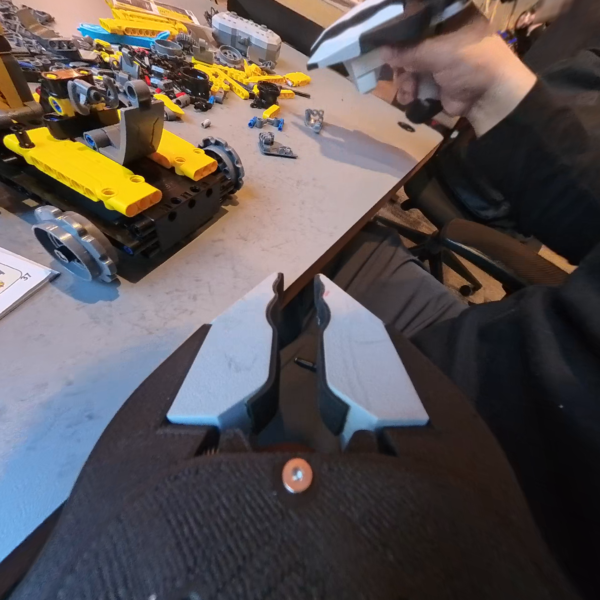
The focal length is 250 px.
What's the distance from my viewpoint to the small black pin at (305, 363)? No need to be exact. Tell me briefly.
24 cm from the camera.

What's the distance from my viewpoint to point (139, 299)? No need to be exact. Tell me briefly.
14 cm from the camera.

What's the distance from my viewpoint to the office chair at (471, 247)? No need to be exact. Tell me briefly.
34 cm from the camera.

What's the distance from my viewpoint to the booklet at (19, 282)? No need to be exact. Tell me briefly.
12 cm from the camera.

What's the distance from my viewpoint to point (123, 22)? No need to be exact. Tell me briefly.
31 cm from the camera.

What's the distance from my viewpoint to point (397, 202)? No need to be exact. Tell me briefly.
167 cm from the camera.

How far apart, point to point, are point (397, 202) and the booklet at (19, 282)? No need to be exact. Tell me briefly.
Somewhere around 185 cm.

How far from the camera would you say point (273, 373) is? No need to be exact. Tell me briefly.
Estimated at 8 cm.

